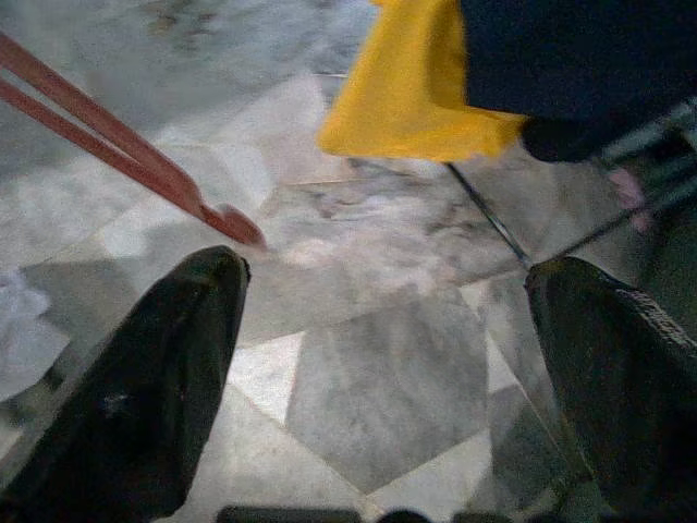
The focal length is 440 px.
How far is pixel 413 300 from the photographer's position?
0.971 m

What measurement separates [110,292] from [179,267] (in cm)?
71.4

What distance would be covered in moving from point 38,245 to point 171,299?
76.5 cm

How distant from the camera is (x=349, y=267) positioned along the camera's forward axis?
927 mm

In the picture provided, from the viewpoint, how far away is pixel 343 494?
29.60 inches

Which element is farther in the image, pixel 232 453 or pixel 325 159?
pixel 325 159

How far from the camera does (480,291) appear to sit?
3.521 feet

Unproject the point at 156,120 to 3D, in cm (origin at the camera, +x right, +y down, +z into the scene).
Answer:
(-38.0, -26.8, 85.9)

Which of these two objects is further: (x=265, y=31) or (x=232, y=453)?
(x=265, y=31)

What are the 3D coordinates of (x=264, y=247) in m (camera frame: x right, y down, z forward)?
(-0.167, -0.017, 0.857)

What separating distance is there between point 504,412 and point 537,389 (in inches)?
4.96

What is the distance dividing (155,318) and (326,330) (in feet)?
2.608

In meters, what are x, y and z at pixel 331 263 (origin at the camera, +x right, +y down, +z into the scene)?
(-0.037, 0.013, 0.912)

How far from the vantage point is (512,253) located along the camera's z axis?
1.181 metres

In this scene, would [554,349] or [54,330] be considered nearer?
[554,349]

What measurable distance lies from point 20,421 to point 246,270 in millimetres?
678

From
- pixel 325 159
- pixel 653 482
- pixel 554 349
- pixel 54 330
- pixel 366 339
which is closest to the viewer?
pixel 653 482

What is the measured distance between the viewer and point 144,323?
0.065 m

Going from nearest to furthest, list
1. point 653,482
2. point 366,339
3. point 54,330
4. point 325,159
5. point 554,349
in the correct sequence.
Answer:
point 653,482
point 554,349
point 54,330
point 366,339
point 325,159

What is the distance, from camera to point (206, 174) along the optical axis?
86.0 centimetres

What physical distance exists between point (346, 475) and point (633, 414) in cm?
78.7

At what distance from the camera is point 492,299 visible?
108.2 cm

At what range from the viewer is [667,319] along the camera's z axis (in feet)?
0.230
